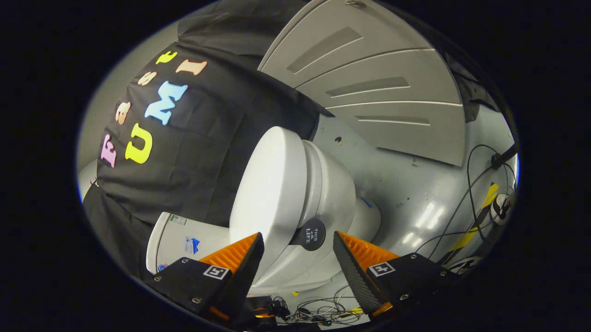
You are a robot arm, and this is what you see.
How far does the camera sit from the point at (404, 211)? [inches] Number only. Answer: 14.5
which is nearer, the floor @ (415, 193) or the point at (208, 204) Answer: floor @ (415, 193)
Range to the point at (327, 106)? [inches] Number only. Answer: 13.7
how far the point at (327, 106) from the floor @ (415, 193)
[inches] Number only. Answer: 15.5
